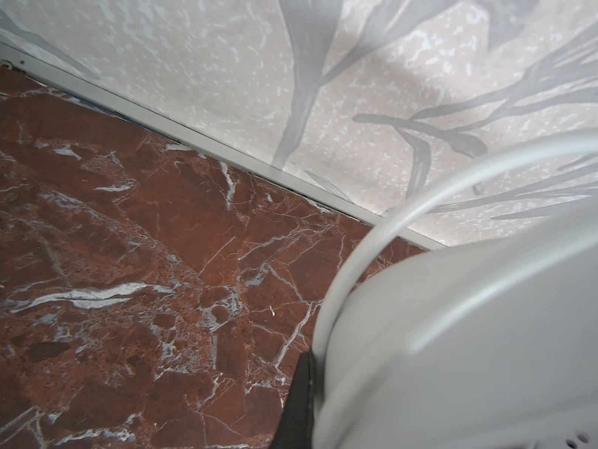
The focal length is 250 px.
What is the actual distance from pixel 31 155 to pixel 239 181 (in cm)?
21.1

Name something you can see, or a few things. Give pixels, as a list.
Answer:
- white cup (504, 330)

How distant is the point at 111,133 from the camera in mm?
321

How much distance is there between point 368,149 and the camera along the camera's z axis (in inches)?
12.93

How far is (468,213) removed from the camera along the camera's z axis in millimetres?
387

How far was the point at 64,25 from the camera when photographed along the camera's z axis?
11.49 inches

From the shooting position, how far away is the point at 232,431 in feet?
0.87

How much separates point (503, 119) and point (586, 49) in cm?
7.2

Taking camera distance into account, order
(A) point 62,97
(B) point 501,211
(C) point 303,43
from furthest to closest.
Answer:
(B) point 501,211
(A) point 62,97
(C) point 303,43

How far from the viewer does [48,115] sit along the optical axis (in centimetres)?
30.6

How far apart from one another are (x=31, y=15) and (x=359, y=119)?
37.0 cm

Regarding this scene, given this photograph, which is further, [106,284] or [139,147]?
[139,147]

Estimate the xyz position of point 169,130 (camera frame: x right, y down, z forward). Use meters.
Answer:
(-0.172, -0.118, 0.353)

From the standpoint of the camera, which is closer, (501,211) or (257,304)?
(257,304)

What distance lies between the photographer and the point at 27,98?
0.30 m

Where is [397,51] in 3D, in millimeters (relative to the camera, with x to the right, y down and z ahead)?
(91, -149, 224)

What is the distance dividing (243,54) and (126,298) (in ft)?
0.87

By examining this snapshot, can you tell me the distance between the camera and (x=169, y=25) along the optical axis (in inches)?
10.27
